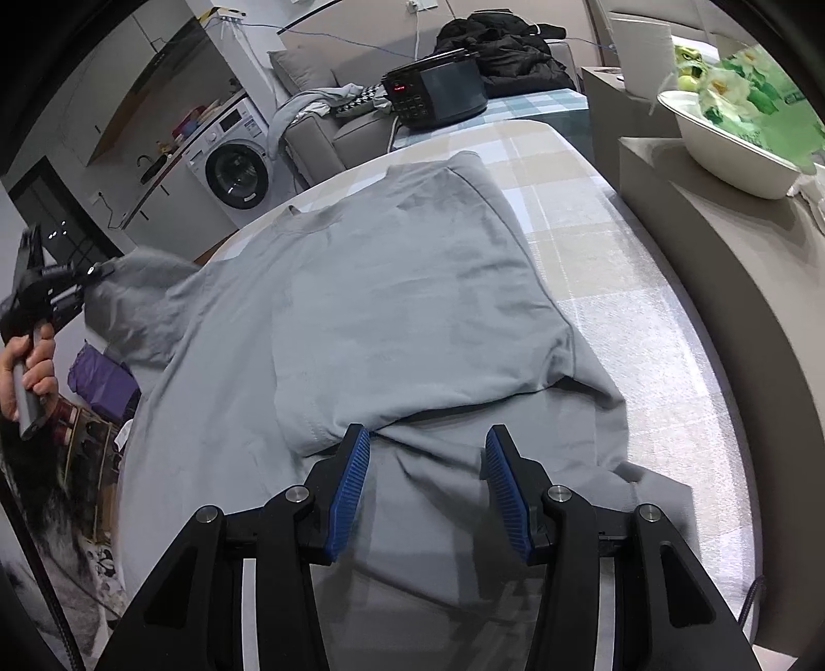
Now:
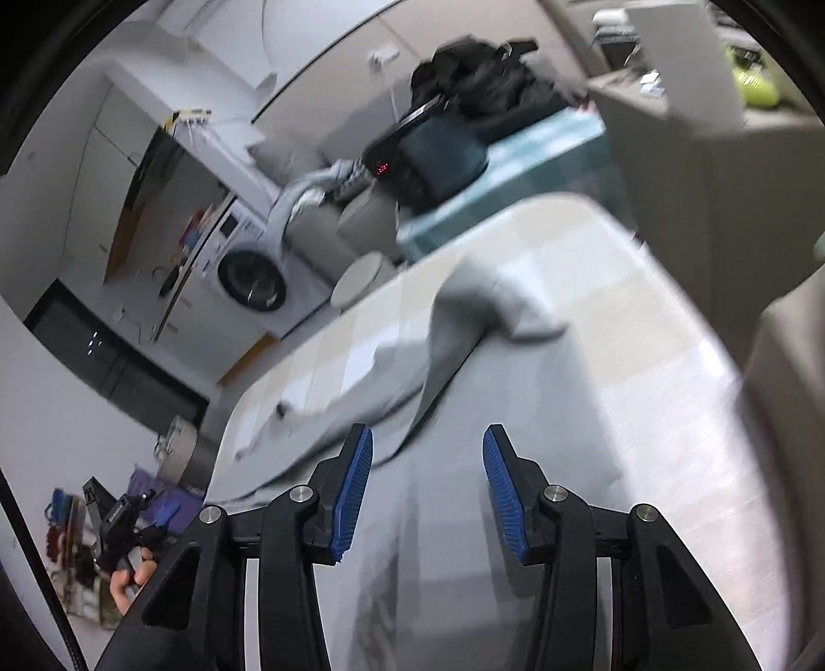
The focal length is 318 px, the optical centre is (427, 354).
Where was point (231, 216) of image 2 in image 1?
[235, 111]
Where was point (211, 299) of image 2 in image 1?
[191, 189]
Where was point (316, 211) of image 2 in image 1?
[319, 121]
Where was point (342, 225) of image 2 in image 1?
[337, 139]
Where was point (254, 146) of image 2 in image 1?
[276, 54]
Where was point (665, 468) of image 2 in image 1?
[563, 201]
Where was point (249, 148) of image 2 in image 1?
[271, 55]
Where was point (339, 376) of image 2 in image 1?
[349, 191]
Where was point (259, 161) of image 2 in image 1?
[276, 68]
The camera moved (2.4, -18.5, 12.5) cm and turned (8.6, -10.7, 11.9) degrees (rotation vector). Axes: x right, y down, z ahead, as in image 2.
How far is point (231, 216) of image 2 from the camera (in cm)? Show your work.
In image 1: (235, 111)
Lens distortion: too large to triangulate
Estimated depth ≈ 154.9 cm
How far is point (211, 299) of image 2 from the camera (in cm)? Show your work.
In image 1: (191, 189)
Lens distortion: too large to triangulate
Estimated depth ≈ 200.3 cm
